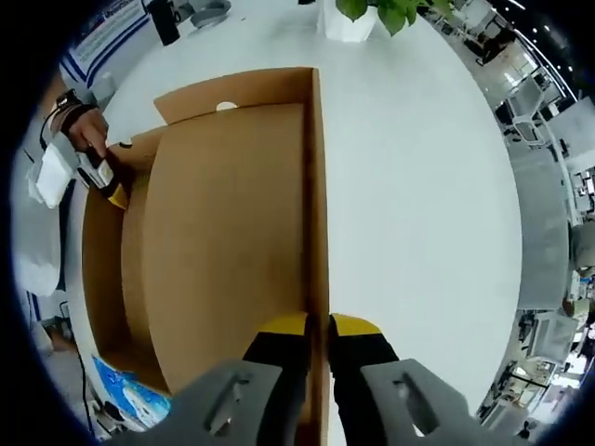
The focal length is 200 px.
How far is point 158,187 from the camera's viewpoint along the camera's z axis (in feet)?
0.457

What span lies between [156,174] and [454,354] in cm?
46.2

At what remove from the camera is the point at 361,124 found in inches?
9.96

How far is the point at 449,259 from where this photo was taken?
0.741 feet

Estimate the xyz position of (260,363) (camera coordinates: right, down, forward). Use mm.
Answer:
(-19, 54, 63)

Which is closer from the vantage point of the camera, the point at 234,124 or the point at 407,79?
the point at 234,124

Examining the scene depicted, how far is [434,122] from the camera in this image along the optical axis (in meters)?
0.265

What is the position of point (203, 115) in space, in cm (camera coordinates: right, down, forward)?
(-10.8, -11.4, 15.5)

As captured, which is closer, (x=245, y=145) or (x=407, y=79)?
(x=245, y=145)

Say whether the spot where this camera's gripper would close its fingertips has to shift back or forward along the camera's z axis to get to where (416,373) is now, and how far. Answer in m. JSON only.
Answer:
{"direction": "back", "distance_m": 0.079}

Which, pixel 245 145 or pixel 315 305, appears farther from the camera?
pixel 245 145

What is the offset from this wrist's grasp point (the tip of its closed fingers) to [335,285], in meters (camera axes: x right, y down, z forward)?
(0.019, 0.010, 0.088)

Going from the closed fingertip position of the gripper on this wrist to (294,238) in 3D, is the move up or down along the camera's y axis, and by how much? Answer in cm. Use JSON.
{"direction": "up", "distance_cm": 4.8}

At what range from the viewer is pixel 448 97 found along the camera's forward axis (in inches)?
11.23

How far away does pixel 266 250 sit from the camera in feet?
0.436

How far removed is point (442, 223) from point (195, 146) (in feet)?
1.025

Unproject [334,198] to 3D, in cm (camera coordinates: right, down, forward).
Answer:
(3.0, -3.5, 23.2)

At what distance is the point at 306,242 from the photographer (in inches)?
5.33

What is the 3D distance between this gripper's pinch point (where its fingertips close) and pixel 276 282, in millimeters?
38

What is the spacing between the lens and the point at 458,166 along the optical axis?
252 mm

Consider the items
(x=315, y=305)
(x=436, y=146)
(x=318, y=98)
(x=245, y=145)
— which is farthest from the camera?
(x=436, y=146)

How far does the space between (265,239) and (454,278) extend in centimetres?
26.4

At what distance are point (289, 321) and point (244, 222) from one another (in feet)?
0.250

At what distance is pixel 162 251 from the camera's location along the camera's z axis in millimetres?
129

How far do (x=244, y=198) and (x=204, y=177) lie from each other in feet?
0.143

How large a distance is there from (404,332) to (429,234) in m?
0.134

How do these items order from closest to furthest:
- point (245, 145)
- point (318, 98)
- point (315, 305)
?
1. point (315, 305)
2. point (318, 98)
3. point (245, 145)
